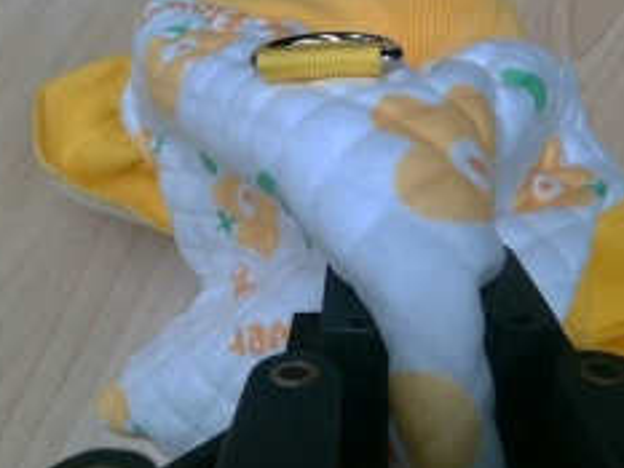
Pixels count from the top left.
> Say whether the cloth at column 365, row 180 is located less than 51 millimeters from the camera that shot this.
No.
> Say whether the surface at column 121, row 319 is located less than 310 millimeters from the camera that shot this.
Yes.
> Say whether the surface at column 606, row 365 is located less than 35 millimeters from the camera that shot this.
No.
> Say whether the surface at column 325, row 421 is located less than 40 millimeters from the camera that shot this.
No.
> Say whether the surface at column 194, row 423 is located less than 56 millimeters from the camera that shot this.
No.
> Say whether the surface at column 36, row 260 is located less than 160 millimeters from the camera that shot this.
No.
